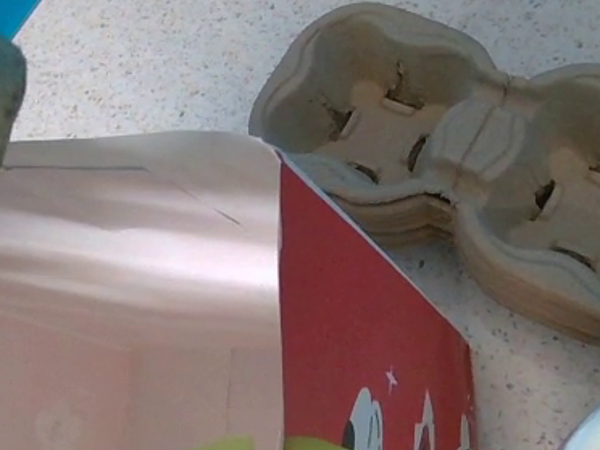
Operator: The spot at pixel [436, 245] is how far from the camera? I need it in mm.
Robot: Roughly 365 mm.
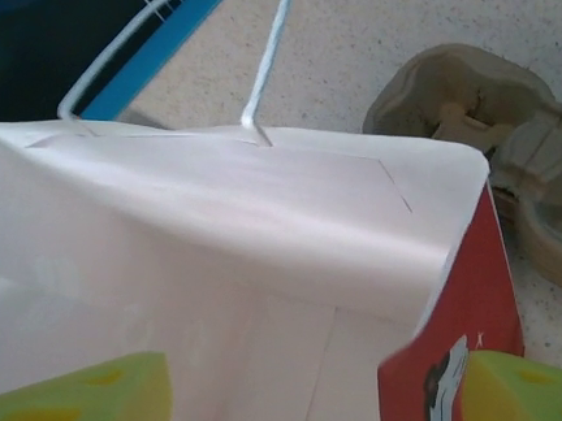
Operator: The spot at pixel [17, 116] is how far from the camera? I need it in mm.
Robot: Roughly 612 mm.
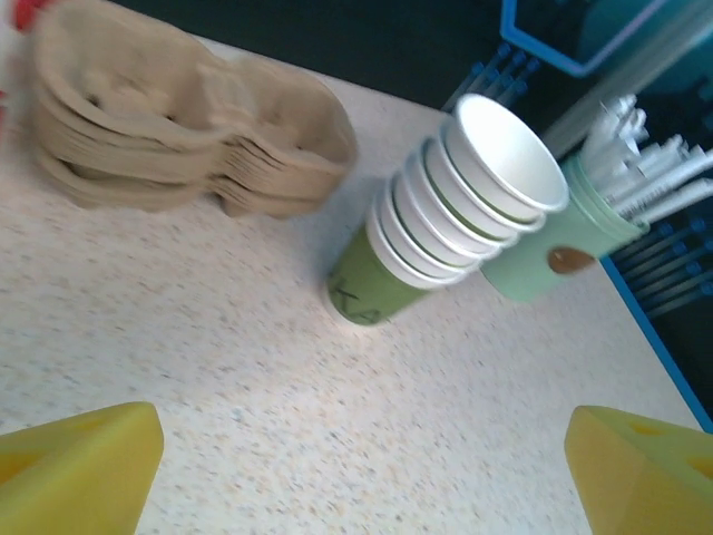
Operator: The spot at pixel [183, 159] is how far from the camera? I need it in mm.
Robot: Roughly 267 mm.
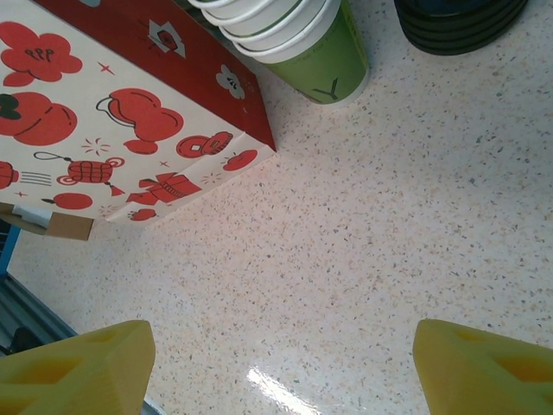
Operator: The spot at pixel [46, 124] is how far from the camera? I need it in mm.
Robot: Roughly 237 mm.
